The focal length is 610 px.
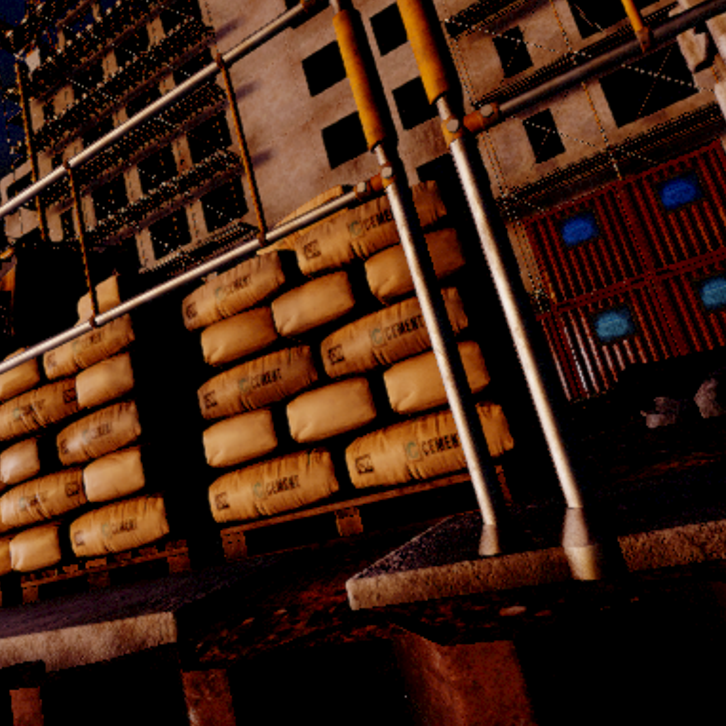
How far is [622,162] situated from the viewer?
2254cm

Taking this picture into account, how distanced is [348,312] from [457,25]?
26.9 metres

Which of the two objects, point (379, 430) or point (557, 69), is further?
point (557, 69)

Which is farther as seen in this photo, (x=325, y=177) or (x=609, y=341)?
(x=325, y=177)

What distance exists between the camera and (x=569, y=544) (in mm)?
1047

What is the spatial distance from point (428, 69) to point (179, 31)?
3625 centimetres

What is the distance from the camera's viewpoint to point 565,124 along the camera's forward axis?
23.7 meters

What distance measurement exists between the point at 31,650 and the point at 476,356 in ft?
5.03

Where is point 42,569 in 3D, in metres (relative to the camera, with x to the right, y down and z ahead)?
(-1.46, 0.93, 2.82)

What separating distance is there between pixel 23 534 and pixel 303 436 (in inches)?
62.0

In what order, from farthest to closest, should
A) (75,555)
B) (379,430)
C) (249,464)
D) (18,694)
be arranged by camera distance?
(75,555)
(249,464)
(379,430)
(18,694)

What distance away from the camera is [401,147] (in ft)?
88.2

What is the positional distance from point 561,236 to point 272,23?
15.9 m

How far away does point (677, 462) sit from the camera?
2007 mm

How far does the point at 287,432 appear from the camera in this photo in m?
2.34

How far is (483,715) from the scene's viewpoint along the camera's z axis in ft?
2.81

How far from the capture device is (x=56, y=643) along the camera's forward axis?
168cm

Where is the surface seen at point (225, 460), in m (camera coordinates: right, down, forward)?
(-0.54, 0.37, 2.39)

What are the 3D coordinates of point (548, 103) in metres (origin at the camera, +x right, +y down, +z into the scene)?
(7.47, -10.53, 23.97)

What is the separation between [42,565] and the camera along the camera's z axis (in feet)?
9.12

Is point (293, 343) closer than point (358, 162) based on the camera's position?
Yes

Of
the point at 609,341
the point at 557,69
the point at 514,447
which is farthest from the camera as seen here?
the point at 557,69

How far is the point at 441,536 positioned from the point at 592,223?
52.3 feet
